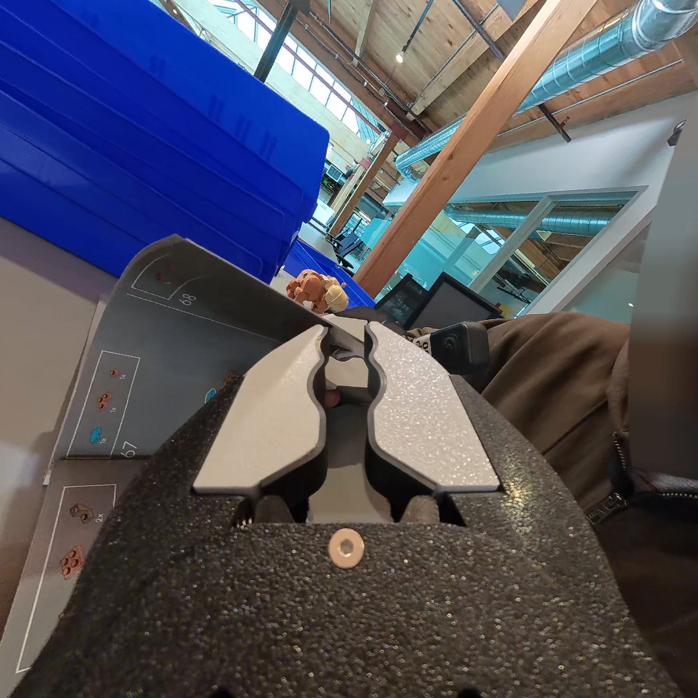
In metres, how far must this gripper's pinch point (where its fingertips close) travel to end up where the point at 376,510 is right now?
0.197

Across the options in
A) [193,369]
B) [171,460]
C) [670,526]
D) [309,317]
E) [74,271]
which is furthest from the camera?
[74,271]

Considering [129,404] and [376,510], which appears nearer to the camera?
[129,404]

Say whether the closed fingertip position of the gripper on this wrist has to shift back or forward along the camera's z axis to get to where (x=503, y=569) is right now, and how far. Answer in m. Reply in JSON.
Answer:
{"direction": "back", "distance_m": 0.097}

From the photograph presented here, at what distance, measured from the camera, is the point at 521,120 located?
3910 mm

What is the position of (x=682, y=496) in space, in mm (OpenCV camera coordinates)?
(244, 107, 214)

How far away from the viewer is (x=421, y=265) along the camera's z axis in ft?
14.304

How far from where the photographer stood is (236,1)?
4695 mm

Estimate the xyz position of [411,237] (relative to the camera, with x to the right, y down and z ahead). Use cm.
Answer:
(39.0, -69.1, 182.2)

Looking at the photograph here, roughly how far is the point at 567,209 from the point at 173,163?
4538mm

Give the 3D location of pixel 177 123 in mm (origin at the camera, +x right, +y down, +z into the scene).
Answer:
(-141, -185, 241)

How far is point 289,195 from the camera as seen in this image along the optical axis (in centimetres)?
27.1

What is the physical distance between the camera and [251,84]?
23.3 cm

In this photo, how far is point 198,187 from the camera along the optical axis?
0.261m

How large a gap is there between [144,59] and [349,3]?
20.242 feet

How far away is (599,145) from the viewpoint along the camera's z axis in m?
2.614

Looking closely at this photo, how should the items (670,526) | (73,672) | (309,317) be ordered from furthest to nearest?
(670,526), (309,317), (73,672)

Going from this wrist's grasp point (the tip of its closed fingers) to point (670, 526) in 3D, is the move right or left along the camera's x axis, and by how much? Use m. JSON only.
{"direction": "right", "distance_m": 0.238}

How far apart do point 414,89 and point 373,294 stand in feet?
16.780

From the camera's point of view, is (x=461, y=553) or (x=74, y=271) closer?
(x=461, y=553)

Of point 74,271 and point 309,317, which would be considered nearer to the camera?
point 309,317

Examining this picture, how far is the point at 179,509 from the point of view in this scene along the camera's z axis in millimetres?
59

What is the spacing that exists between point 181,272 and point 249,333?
0.049m

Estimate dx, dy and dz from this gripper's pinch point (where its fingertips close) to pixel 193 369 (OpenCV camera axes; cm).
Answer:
(-9.1, 2.2, 2.9)

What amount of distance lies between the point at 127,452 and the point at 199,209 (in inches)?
8.50

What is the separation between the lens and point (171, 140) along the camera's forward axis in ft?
0.805

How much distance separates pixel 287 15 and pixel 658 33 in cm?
179.5
